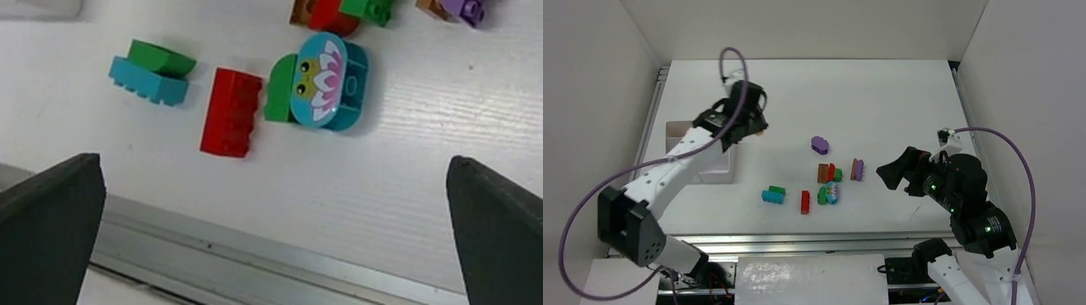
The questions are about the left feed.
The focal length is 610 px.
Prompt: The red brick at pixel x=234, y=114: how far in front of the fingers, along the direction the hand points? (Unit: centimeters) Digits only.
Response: 18.9

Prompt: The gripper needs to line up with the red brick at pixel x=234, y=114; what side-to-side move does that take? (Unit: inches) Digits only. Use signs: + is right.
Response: -1.6

